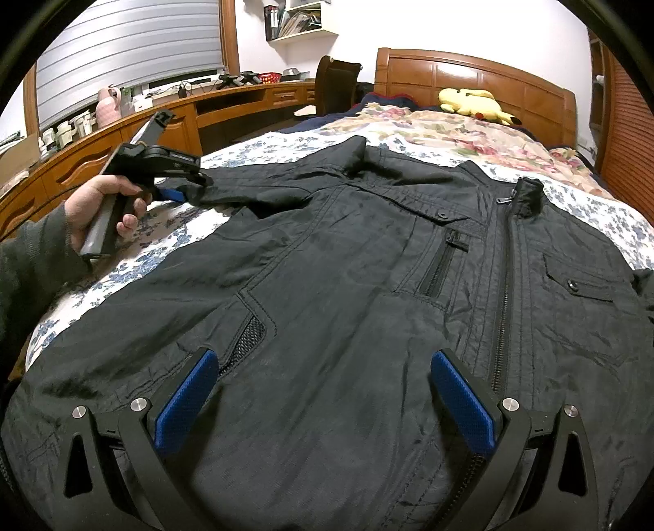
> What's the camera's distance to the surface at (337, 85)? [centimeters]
Approx. 109.3 cm
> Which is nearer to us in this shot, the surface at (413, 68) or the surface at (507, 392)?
The surface at (507, 392)
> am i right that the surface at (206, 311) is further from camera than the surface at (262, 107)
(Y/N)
N
